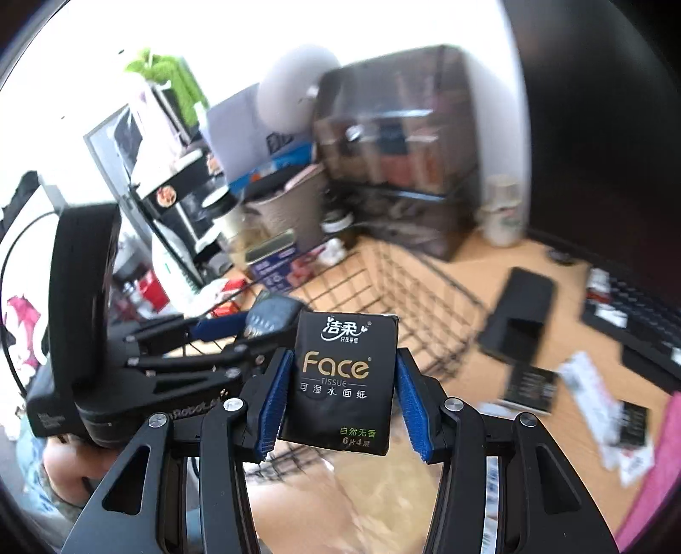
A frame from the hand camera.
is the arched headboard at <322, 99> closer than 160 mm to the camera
I'd need a view that shows the arched headboard, and this one doesn't.
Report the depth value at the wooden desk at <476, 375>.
255 mm
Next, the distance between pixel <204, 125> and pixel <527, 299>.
536 mm
